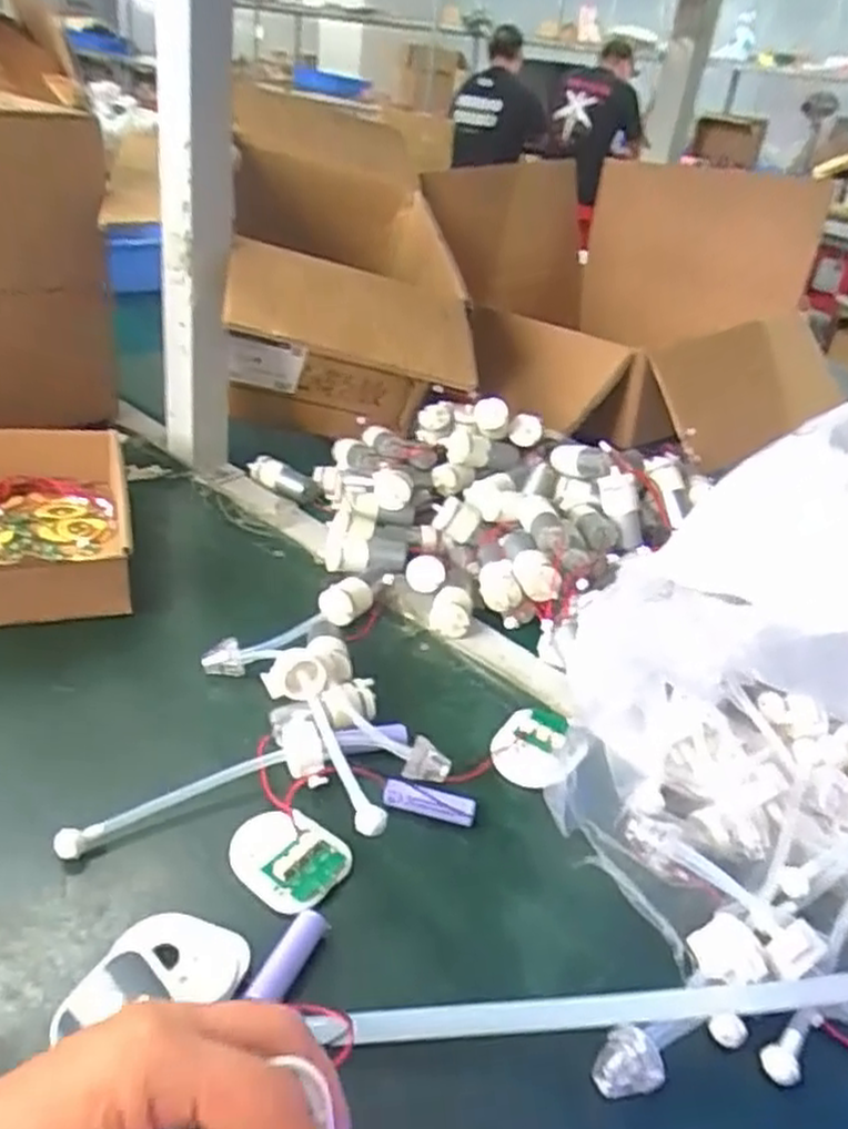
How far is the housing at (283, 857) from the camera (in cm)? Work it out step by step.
Edges: (244, 822), (324, 900)
Real size ≈ 5.7 cm
Apparent size = √((324 − 244)² + (900 − 822)²) = 112 px
Focal length ≈ 830 px
Depth = focal length × real size ÷ apparent size = 830 × 5.7 ÷ 112 = 42.2 cm
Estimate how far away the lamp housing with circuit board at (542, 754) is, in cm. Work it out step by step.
Edges: (565, 718), (504, 780)
Real size ≈ 5.3 cm
Apparent size = √((565 − 504)² + (780 − 718)²) = 87 px
Depth = focal length × real size ÷ apparent size = 830 × 5.3 ÷ 87 = 50.6 cm
